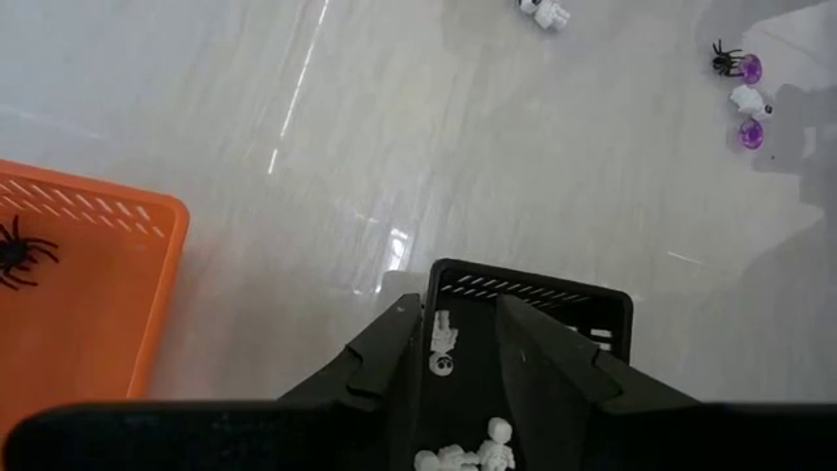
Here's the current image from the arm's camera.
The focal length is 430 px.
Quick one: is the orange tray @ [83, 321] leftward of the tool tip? yes
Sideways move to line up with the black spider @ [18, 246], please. 19.0 centimetres left or so.
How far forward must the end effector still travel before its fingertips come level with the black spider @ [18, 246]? 7.7 centimetres in the pointing direction.
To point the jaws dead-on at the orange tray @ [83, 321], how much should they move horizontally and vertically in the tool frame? It's 16.7 centimetres left and 4.6 centimetres down in the gripper's frame.
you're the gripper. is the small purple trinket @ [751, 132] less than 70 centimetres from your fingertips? yes
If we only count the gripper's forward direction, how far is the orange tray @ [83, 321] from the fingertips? I'd say 7.2 centimetres.
